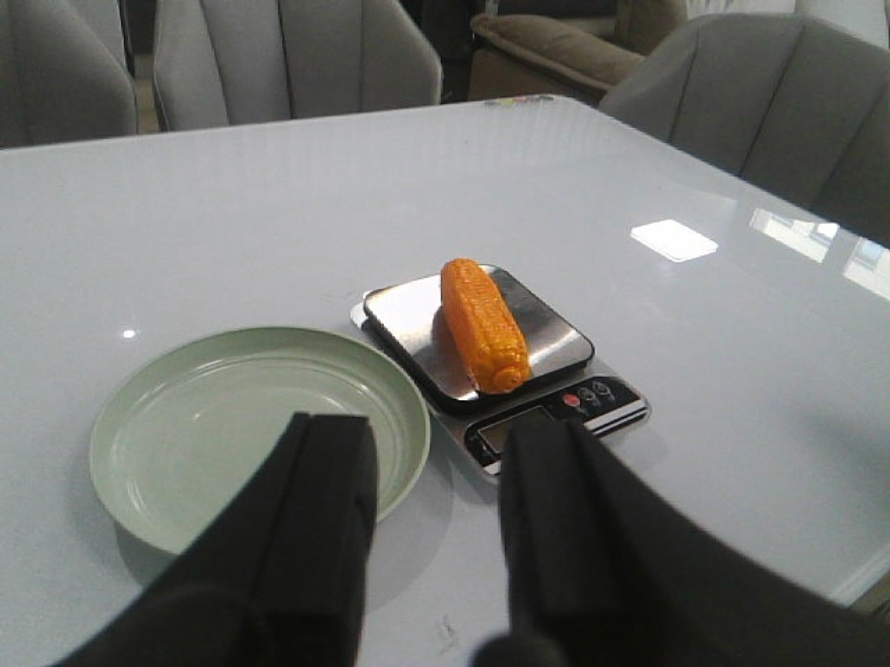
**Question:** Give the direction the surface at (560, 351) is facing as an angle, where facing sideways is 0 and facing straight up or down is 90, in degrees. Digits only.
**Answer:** 89

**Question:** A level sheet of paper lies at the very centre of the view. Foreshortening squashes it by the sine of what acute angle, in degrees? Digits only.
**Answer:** 36

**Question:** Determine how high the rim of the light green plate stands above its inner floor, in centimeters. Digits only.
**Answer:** 2.2

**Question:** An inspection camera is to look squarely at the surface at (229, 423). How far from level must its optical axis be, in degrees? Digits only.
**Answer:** 86

